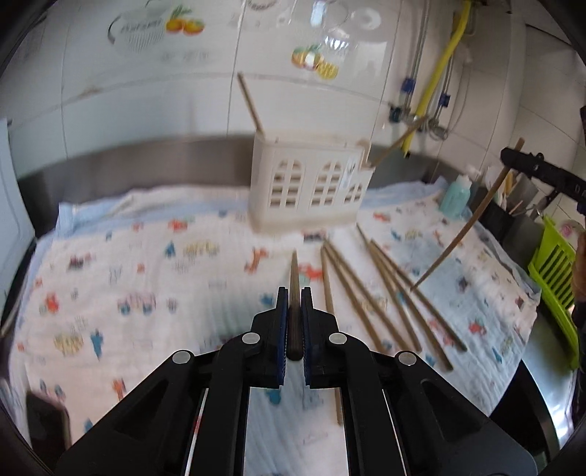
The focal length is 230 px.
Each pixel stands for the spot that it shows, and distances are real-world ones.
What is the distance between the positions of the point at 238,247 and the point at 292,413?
0.219 metres

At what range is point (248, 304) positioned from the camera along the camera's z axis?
23.7 cm

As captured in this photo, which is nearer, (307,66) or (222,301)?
(222,301)

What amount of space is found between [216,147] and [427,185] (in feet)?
1.986

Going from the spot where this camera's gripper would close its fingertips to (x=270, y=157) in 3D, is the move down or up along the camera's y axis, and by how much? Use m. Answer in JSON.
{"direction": "up", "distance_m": 0.131}

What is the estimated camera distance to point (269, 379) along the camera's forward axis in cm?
6.6

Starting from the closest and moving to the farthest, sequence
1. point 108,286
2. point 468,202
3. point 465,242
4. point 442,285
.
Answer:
point 108,286, point 442,285, point 465,242, point 468,202

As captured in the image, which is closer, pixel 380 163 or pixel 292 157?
pixel 292 157

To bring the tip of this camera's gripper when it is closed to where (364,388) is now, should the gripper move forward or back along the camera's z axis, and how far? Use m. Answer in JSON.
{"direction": "back", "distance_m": 0.076}

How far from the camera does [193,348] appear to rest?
18.3 centimetres

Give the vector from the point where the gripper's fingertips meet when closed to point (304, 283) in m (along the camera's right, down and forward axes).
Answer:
(0.012, 0.023, 0.145)

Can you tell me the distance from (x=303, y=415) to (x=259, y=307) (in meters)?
0.125

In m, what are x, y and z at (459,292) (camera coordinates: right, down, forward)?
(0.276, 0.093, 0.298)

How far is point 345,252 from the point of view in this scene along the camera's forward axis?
1.090 feet

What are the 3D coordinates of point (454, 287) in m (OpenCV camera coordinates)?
(0.269, 0.086, 0.307)

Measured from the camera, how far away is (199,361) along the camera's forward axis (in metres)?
0.070

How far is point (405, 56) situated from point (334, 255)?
501 millimetres

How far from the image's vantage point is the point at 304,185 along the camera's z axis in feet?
1.001

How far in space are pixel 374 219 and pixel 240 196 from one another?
0.262 meters

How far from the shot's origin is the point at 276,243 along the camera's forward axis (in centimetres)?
32.5

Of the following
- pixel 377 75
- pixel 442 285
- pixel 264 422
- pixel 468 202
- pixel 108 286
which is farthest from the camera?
pixel 468 202

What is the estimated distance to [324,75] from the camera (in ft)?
1.153

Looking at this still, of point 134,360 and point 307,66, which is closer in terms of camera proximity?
point 134,360

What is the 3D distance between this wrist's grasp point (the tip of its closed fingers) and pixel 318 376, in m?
0.065

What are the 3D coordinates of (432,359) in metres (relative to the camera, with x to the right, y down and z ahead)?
(0.163, 0.146, 0.204)

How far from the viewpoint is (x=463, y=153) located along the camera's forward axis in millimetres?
527

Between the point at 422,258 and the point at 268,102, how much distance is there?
1.281 feet
